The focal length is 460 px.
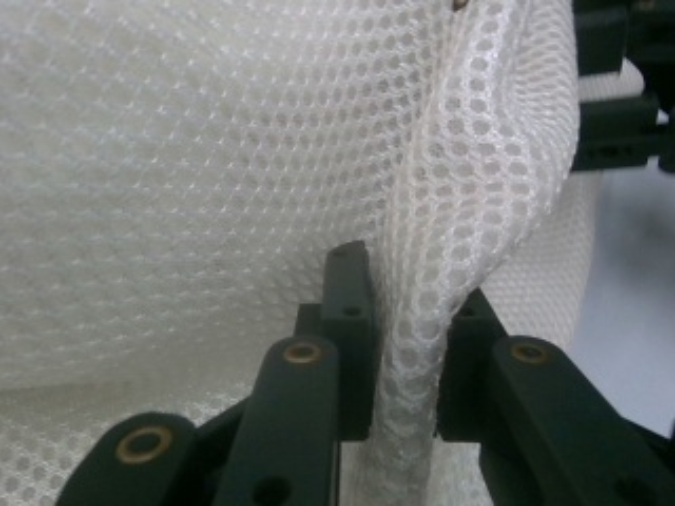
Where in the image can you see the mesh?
(416,317)

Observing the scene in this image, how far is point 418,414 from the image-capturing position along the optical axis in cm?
8.0

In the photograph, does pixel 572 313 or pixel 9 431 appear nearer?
pixel 9 431

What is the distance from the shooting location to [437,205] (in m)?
0.088

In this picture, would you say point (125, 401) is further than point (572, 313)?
No

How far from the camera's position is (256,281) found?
0.107m

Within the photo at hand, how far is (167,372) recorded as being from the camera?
4.12 inches

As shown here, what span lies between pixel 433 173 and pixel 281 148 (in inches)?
1.40

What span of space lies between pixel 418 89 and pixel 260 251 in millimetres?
52

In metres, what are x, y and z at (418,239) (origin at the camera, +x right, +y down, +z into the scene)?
(0.016, -0.003, 0.088)

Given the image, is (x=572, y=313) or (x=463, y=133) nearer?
(x=463, y=133)

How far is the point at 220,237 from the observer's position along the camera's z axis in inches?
3.93

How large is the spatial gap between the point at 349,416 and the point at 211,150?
0.196 ft

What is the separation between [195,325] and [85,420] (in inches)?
1.14

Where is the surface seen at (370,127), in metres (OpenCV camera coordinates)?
(0.008, -0.029, 0.107)

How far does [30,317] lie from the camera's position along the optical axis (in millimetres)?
86

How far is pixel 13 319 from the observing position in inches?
3.32

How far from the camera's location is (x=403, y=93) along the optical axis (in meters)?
0.105
